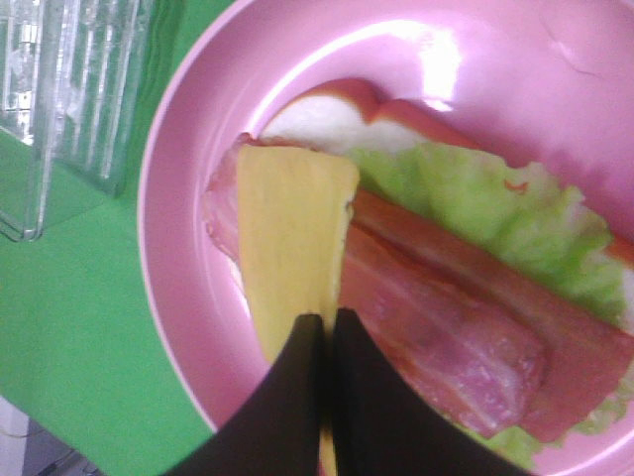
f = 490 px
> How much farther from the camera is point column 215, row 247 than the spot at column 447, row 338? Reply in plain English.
64 mm, approximately.
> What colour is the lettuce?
The lettuce is light green.
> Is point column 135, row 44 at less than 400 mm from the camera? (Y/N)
Y
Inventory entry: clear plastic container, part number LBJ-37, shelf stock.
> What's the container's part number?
LBJ-37
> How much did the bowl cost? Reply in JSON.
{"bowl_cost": null, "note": "can't tell from the photo"}
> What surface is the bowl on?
A green surface
